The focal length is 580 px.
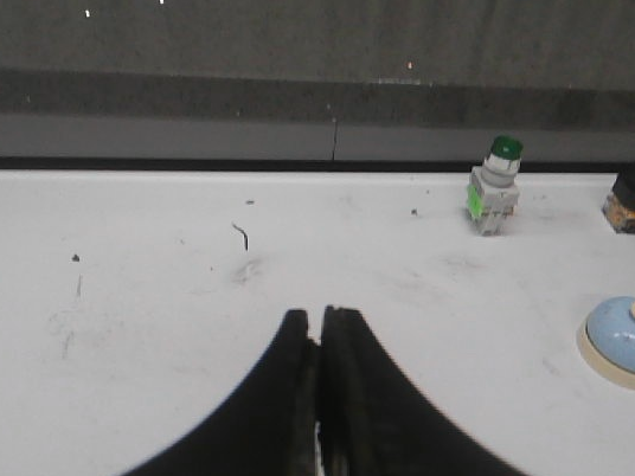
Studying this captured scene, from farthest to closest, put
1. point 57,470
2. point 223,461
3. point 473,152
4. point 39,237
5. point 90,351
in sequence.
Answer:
point 473,152 > point 39,237 > point 90,351 > point 57,470 > point 223,461

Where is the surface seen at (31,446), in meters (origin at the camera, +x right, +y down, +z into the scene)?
(-0.157, 0.115, 0.329)

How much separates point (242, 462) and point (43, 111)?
490 millimetres

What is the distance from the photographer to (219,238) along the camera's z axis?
0.472 meters

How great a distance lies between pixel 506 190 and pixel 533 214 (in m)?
0.074

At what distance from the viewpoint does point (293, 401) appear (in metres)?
0.084

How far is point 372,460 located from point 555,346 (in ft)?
1.251

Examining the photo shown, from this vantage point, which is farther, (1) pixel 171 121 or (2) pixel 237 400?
(1) pixel 171 121

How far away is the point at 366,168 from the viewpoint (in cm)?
56.1

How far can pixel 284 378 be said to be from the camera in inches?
3.62

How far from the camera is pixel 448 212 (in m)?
0.521

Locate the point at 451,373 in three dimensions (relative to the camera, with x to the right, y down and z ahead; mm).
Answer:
(90, 90, 390)

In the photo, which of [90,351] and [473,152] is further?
[473,152]

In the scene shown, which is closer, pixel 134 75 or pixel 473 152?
pixel 134 75

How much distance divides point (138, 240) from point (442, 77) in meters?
0.293

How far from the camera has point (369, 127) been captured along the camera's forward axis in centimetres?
52.5

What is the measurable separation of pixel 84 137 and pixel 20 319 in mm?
181

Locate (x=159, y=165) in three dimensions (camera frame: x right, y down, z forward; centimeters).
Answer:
(-14.5, -6.7, 53.6)

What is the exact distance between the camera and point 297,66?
1.637 feet

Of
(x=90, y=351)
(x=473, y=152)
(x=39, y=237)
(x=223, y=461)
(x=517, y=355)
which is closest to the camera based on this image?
(x=223, y=461)

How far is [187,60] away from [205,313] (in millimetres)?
215

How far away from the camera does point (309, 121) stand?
0.515 meters

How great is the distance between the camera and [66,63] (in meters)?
0.470
